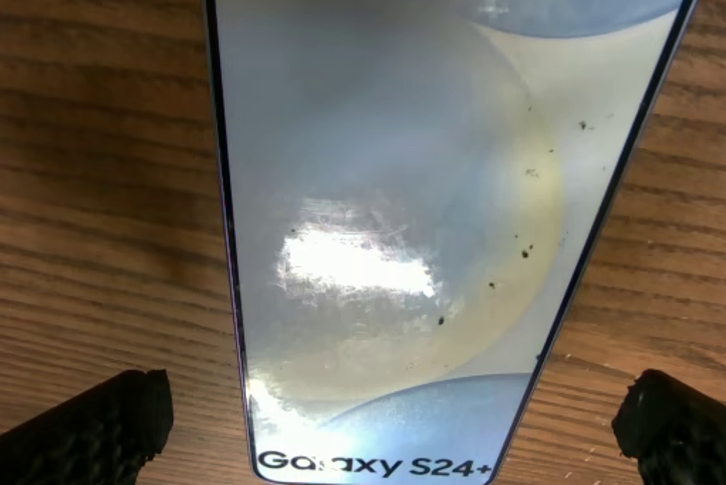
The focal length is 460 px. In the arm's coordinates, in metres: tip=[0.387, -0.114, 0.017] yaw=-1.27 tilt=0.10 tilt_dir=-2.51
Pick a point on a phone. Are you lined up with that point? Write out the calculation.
Phone: pixel (434, 100)
Spot straight below the gripper: (370, 339)
Gap right in the image ≈ 0.010 m
Gap up in the image ≈ 0.057 m
Image right, in the arm's axes = (cos(yaw), sin(yaw)) = (cos(-1.27), sin(-1.27)) = (0.296, -0.955)
Image up, in the arm's axes = (-sin(yaw), cos(yaw)) = (0.955, 0.296)
Move = gap right × image right + gap up × image up = 0.010 × (0.296, -0.955) + 0.057 × (0.955, 0.296) = (0.057, 0.007) m
Goal = tip + move = (0.387, -0.114) + (0.057, 0.007) = (0.444, -0.107) m
Length of the move = √(0.057² + 0.007²) = 0.057 m
Lined up (within 0.02 m)? 0.057 ≥ 0.02, so no
